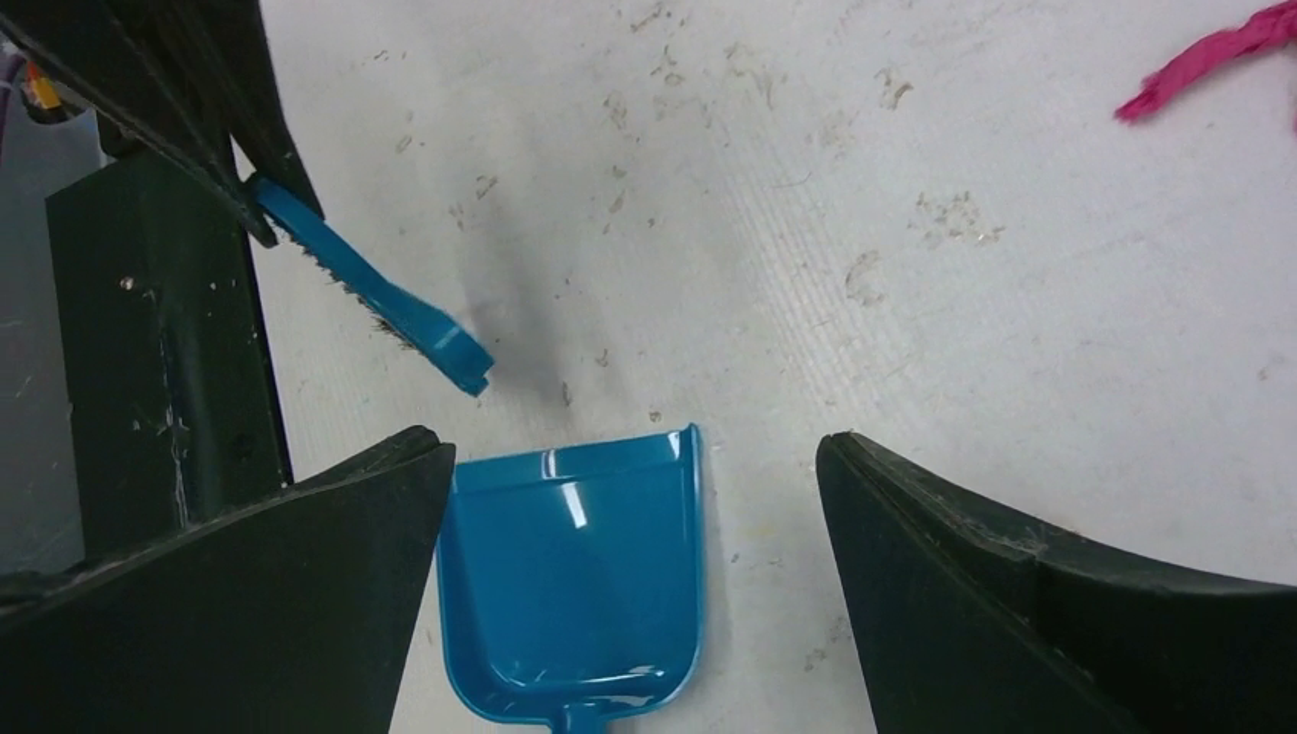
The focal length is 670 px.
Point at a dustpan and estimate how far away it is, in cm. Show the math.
Pixel: (574, 581)
Edges: (439, 588), (704, 577)
Span in the image = sqrt((704 - 439)^2 + (588 - 577)^2) = 265 px
Physical span ≈ 12.0 cm
Distance from the camera = focal length * physical span / span in the image = 670 * 12.0 / 265 = 30.3 cm
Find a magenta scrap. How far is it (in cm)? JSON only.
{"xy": [1209, 61], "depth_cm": 26.5}
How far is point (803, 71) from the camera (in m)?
0.319
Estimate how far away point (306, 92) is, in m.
0.392
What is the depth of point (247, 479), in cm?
35.3
